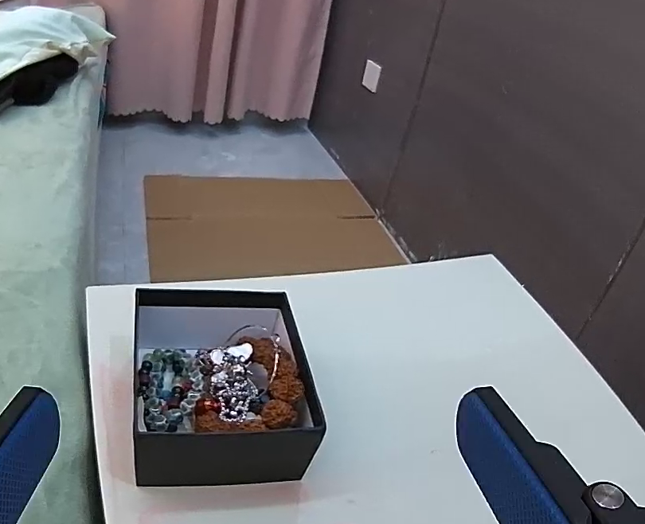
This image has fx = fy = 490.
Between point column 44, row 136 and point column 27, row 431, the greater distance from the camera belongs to point column 44, row 136.
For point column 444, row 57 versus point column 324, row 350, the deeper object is point column 444, row 57.
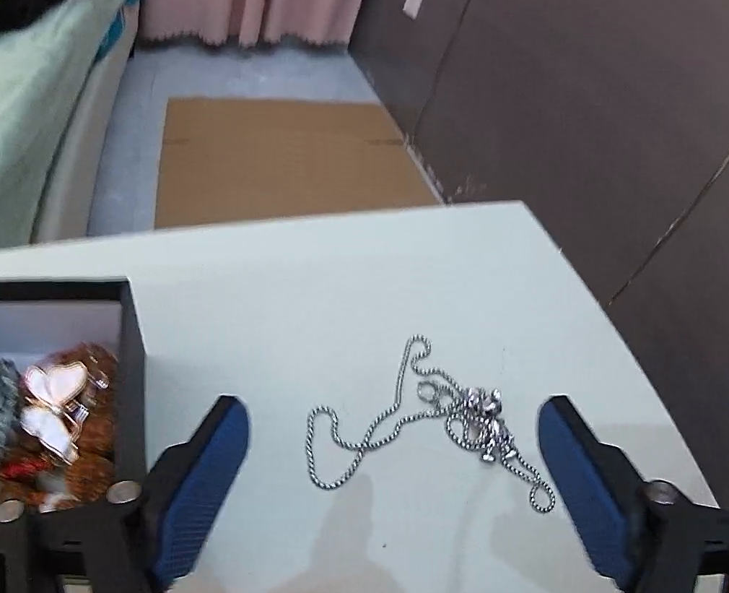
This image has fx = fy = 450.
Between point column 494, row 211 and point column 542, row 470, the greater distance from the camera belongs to point column 494, row 211.
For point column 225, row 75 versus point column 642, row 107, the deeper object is point column 225, row 75.
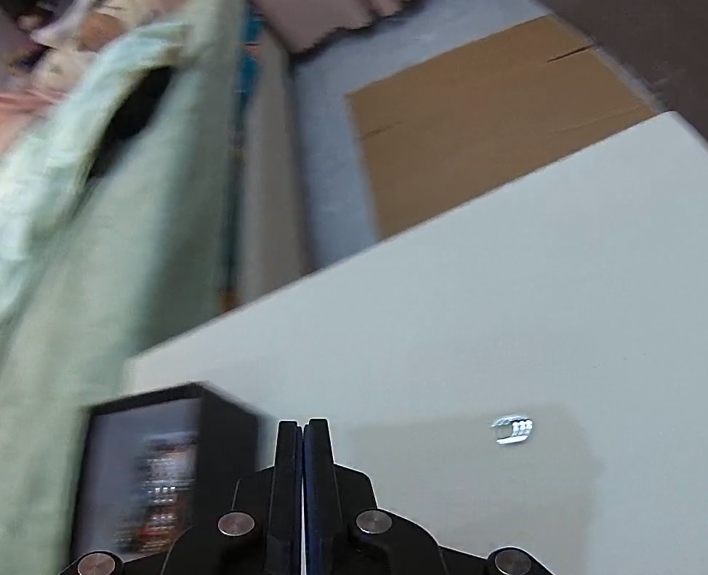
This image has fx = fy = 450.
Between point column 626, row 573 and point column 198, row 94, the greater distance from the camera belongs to point column 198, row 94.
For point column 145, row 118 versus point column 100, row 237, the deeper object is point column 145, row 118.
